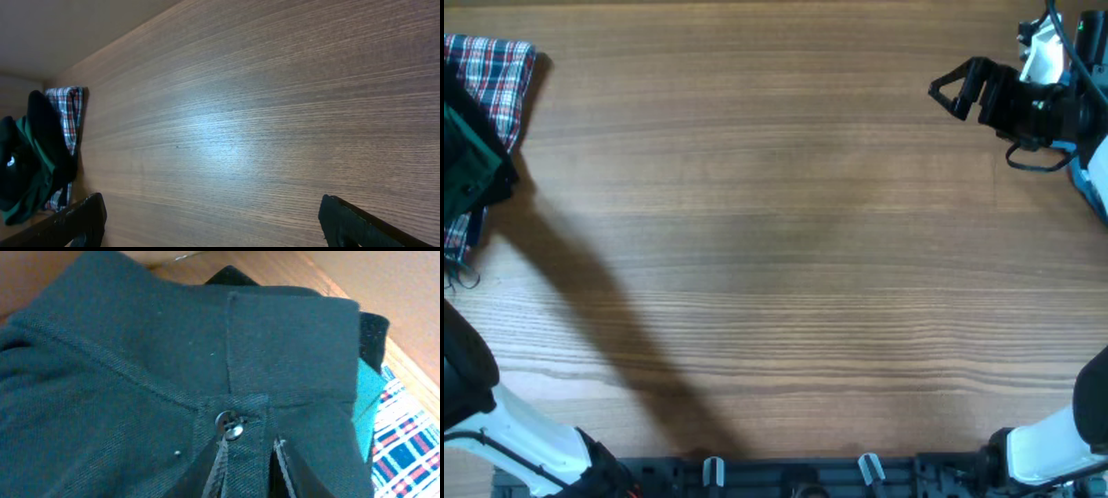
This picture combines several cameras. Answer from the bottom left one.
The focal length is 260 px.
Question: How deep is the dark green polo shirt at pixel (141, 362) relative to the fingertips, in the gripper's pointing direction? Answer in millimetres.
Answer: 75

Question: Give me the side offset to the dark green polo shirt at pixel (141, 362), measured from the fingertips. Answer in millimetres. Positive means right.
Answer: -71

